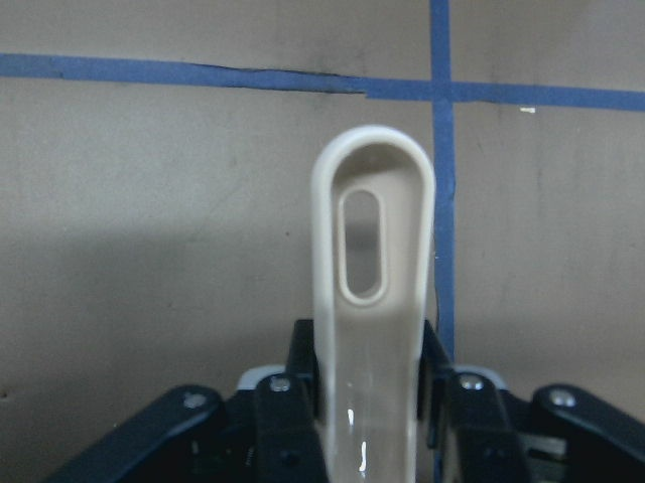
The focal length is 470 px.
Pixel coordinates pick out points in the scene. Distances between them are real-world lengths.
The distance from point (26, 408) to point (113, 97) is 140 millimeters.
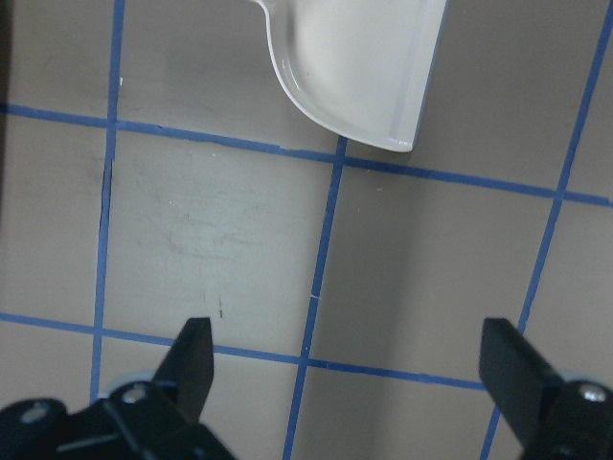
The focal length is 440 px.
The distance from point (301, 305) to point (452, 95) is 273 millimeters.
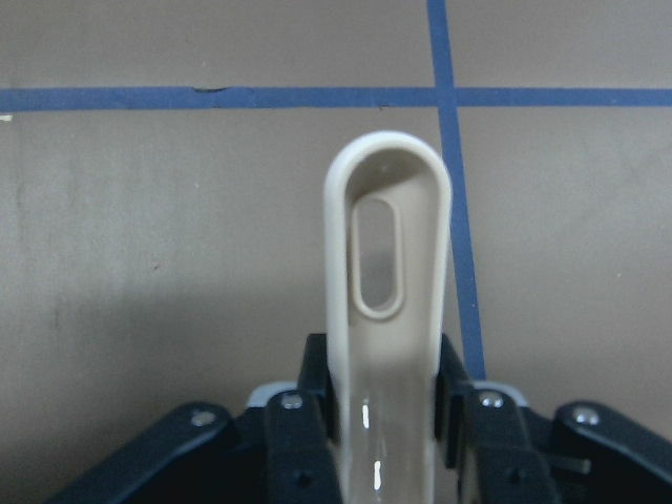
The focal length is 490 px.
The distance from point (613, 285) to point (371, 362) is 148 millimeters.
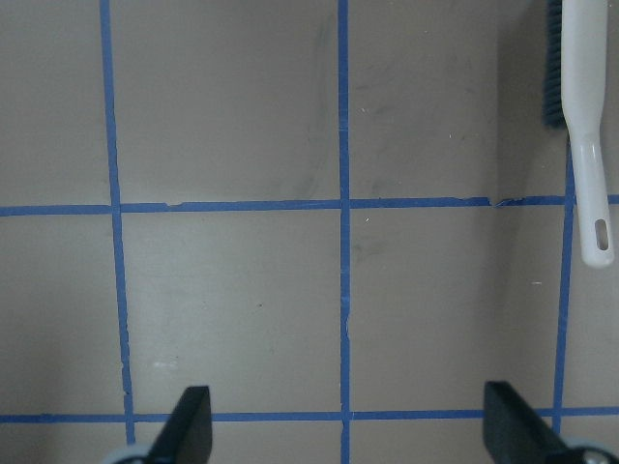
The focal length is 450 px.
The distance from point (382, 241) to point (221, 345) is 212 millimeters.
